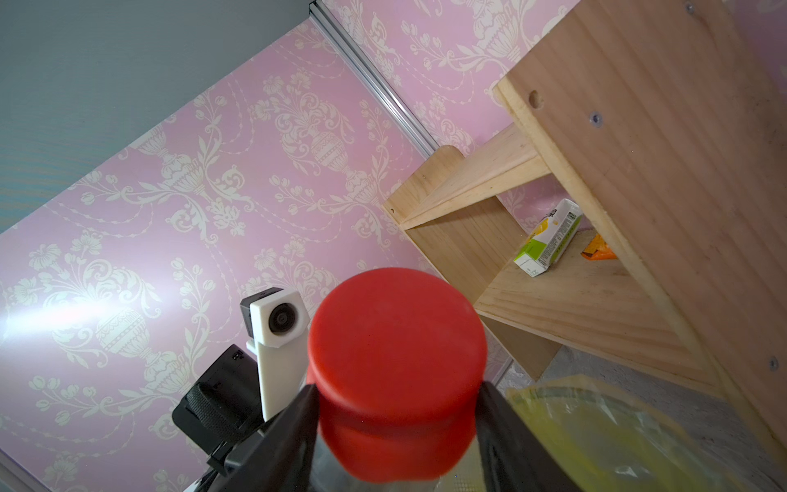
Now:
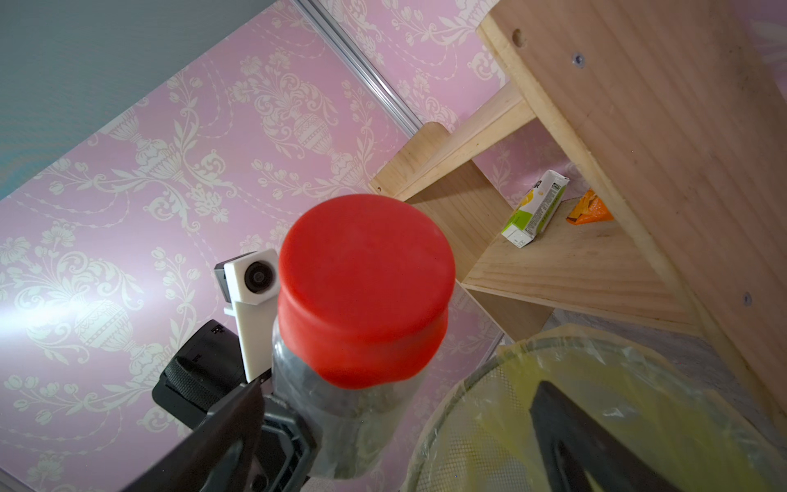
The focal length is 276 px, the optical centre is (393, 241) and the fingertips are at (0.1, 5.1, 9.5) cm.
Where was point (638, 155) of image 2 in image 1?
[656, 213]
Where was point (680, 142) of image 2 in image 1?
[701, 199]
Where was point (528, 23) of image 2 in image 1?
[545, 84]
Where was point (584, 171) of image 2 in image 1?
[599, 228]
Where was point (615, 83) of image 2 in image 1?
[634, 141]
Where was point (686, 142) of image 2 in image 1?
[708, 198]
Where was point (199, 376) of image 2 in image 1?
[218, 403]
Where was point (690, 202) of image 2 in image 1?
[711, 262]
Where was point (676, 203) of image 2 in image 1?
[697, 263]
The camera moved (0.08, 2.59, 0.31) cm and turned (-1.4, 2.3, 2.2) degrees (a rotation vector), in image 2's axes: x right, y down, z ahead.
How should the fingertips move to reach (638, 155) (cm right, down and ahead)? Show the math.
In image 1: (656, 213)
Lens distortion: small, but non-square pixels can throw off triangulation
Depth ≈ 18.5 cm
Right of the camera ≈ 16.4 cm
Down from the camera ≈ -5.4 cm
From the fingertips = (right, down, depth) - fingertips = (16.4, -5.4, 18.5) - (0.1, 5.1, 9.5) = (16.3, -10.5, 9.0) cm
Between the fingers? no
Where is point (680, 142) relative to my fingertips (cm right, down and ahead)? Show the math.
In image 1: (701, 199)
Lens distortion: small, but non-square pixels can throw off triangulation
Depth ≈ 19.8 cm
Right of the camera ≈ 20.6 cm
Down from the camera ≈ -6.6 cm
From the fingertips = (right, down, depth) - fingertips = (20.6, -6.6, 19.8) - (0.1, 5.1, 9.5) = (20.5, -11.7, 10.3) cm
Between the fingers? no
